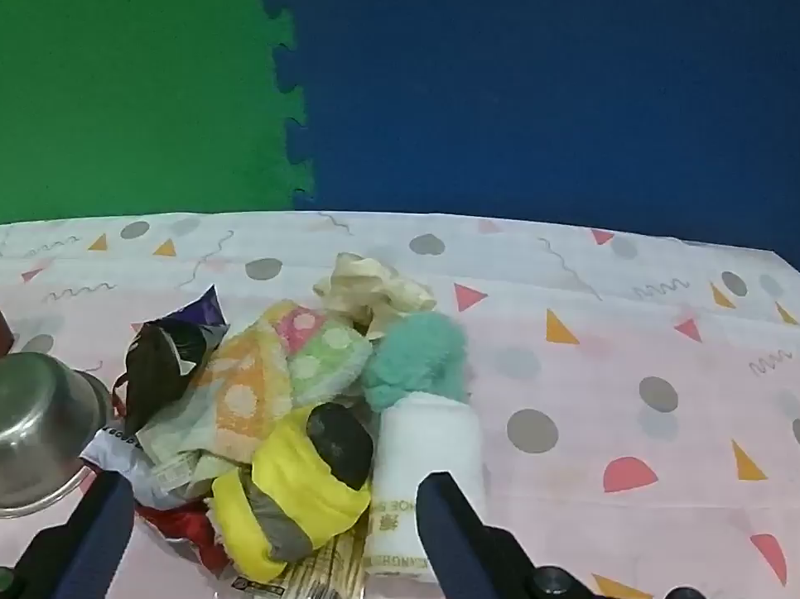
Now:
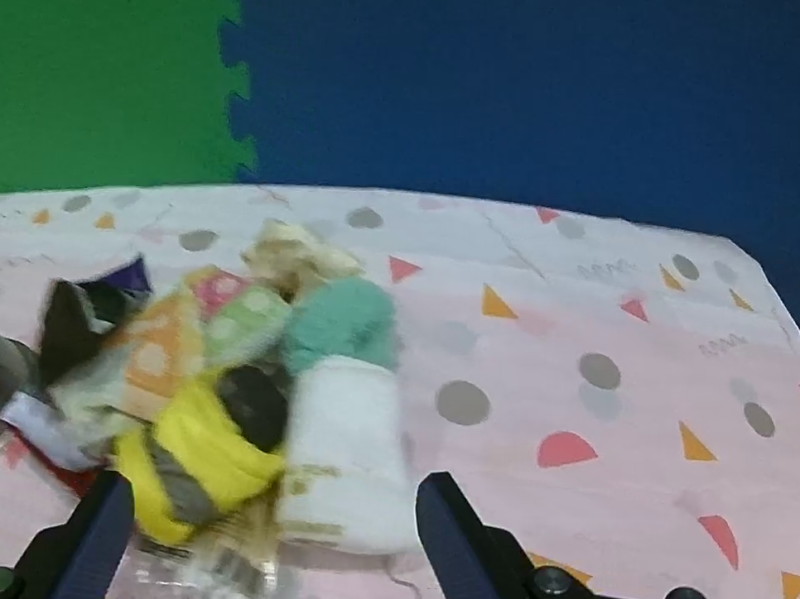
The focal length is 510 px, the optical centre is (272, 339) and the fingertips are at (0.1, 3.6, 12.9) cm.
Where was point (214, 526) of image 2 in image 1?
[306, 563]
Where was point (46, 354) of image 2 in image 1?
[133, 397]
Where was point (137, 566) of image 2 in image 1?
out of view
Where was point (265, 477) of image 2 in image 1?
[354, 514]
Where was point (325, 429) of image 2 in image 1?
[410, 465]
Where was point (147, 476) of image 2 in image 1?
[244, 519]
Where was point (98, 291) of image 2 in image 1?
[181, 331]
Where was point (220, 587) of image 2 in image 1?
out of view
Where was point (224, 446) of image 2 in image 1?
[315, 485]
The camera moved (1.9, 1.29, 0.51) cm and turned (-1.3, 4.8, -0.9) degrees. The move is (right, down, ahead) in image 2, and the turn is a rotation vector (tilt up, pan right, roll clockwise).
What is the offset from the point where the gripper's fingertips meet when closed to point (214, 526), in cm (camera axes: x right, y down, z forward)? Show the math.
Same point in image 1: (306, 563)
Lens distortion: too large to triangulate
Depth by eye ≈ 19.5 cm
Right of the camera ≈ -2.3 cm
Down from the camera ≈ 7.6 cm
From the fingertips = (right, down, depth) - fingertips = (-2.3, 7.6, 19.5) - (0.1, 3.6, 12.9) = (-2.4, 4.0, 6.6) cm
If I closed now, would that point be between the fingertips? no
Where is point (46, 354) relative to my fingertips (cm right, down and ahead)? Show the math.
Same point in image 1: (133, 397)
Lens distortion: too large to triangulate
Depth by eye ≈ 20.3 cm
Right of the camera ≈ -9.6 cm
Down from the camera ≈ 0.6 cm
From the fingertips = (right, down, depth) - fingertips = (-9.6, 0.6, 20.3) - (0.1, 3.6, 12.9) = (-9.7, -3.0, 7.4) cm
If I closed now, would that point be between the fingertips? no
